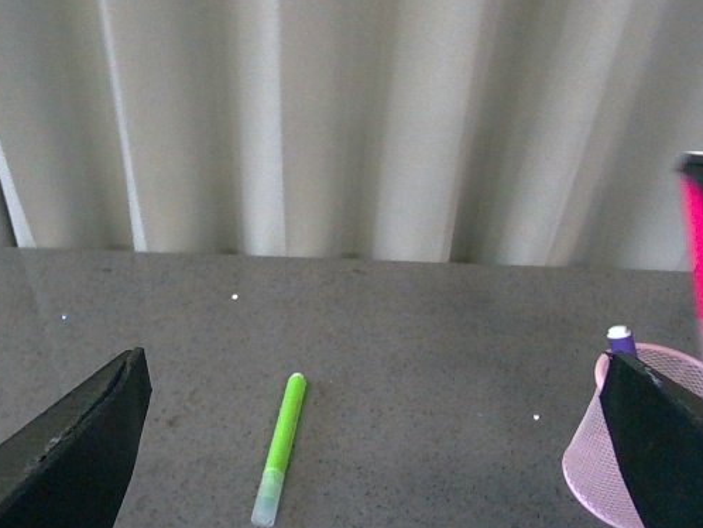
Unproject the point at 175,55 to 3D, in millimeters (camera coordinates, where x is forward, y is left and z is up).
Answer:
(534, 171, 202)

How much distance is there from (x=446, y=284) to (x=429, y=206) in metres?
0.087

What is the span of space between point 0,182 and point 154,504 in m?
0.435

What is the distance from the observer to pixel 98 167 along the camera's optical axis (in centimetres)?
61.4

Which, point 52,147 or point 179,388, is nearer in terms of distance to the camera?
point 179,388

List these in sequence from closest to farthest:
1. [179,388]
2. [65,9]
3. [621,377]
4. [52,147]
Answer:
1. [621,377]
2. [179,388]
3. [65,9]
4. [52,147]

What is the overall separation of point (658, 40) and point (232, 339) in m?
0.511

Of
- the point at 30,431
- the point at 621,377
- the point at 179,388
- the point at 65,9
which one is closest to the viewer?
the point at 30,431

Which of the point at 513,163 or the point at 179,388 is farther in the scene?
the point at 513,163

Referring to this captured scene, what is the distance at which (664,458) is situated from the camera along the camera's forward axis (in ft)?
0.284

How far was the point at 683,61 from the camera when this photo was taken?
1.898 ft

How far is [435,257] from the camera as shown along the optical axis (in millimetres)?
663

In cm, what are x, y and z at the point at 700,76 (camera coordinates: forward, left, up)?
(58.1, -35.1, 18.9)

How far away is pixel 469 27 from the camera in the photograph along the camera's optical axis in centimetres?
51.4

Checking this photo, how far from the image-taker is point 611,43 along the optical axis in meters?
0.532

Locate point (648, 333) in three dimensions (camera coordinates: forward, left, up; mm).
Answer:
(581, -298, -70)

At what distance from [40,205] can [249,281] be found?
9.75 inches

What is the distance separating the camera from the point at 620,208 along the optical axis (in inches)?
26.77

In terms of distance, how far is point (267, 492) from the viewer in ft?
1.248

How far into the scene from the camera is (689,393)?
0.294 ft

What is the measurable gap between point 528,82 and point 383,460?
1.321 ft

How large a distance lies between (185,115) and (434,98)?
0.253 metres
